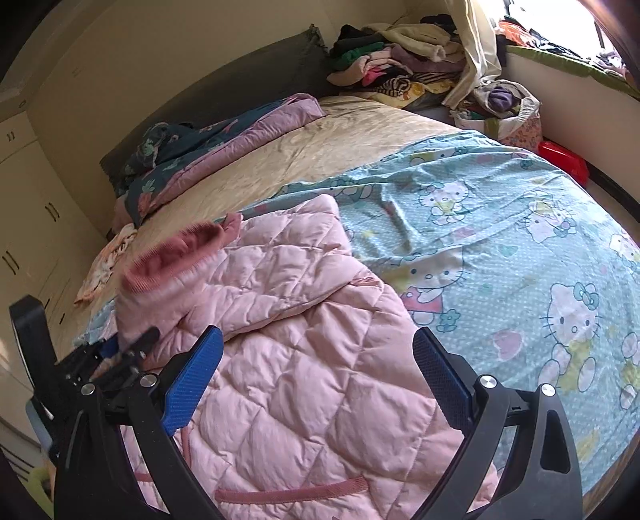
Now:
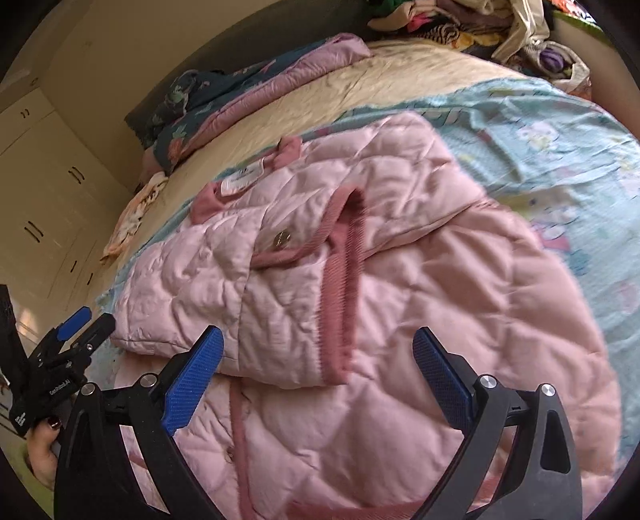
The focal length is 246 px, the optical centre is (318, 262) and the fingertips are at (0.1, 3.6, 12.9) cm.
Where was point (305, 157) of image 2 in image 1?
[238, 239]
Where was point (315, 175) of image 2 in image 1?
[240, 259]
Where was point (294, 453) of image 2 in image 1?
[217, 453]
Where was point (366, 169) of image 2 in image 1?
[274, 257]
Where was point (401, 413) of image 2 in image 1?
[278, 429]
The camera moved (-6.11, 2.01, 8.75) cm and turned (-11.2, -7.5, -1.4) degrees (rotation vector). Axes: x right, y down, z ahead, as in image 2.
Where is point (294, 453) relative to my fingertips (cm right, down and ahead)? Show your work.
Match in image 1: (217, 453)
Lens distortion: too large to triangulate
Depth by eye: about 12.7 cm
Right of the camera: about -1.6 cm
Down from the camera: about 12.7 cm
Offset = (right, down, depth) - fingertips = (-1.6, 12.7, 12.7) - (0.1, 3.6, 12.9) = (-1.7, 9.1, -0.2) cm
Is that point where the fingertips would close? no
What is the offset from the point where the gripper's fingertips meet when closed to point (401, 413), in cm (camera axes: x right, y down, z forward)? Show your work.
Match in image 1: (278, 429)
Lens distortion: too large to triangulate
Depth by eye: about 11.7 cm
Right of the camera: about 4.8 cm
Down from the camera: about 8.7 cm
Offset = (right, down, depth) - fingertips = (4.8, 8.7, 11.7) - (0.1, 3.6, 12.9) = (4.7, 5.1, -1.2) cm
Is that point where the fingertips would close? no
